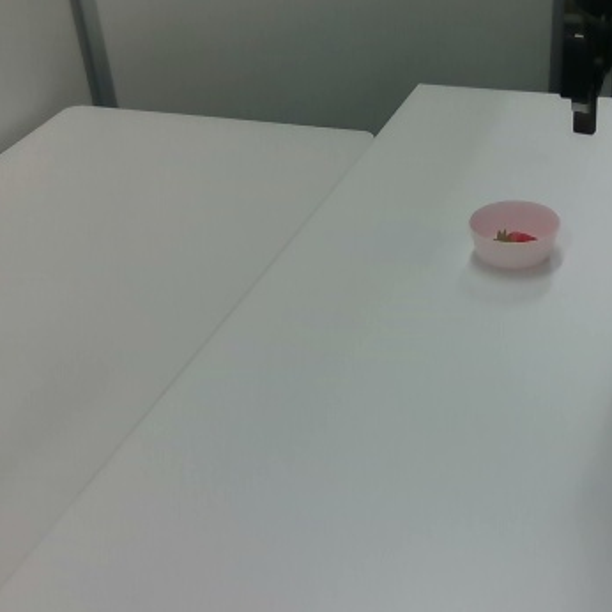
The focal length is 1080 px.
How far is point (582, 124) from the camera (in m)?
1.041
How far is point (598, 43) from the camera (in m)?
0.999
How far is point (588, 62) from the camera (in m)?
0.983
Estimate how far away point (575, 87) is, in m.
1.007
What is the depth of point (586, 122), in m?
1.035
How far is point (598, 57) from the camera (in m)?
1.020
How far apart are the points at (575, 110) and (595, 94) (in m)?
0.025
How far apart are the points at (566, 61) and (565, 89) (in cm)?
2.6
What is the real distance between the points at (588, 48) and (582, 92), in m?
0.041
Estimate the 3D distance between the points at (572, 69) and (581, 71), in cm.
0.9
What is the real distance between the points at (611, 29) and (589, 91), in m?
0.062
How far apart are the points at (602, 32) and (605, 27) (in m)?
0.007
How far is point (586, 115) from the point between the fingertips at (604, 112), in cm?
6.0
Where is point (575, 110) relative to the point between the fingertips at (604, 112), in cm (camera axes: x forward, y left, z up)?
-4.7, 3.8, -1.0
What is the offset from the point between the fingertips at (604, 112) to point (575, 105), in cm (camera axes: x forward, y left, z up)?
-5.1, 3.9, -0.6
